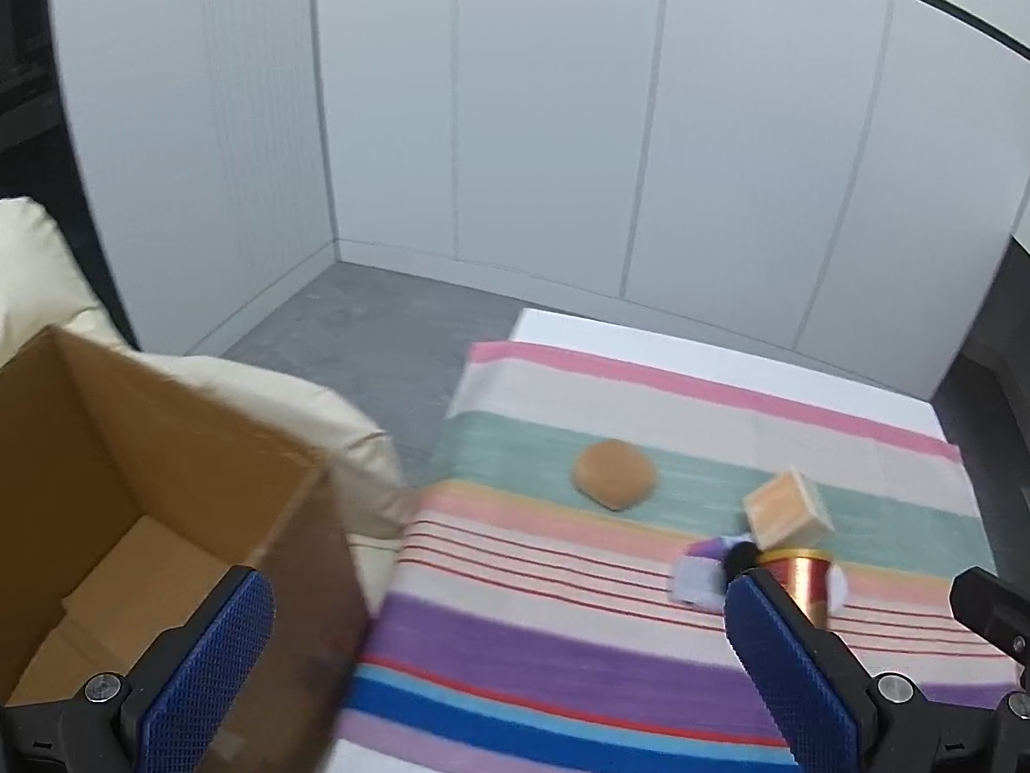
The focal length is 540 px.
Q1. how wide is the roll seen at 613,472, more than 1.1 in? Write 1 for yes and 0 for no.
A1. 1

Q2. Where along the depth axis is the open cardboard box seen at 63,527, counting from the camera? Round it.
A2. I'd say 13 in.

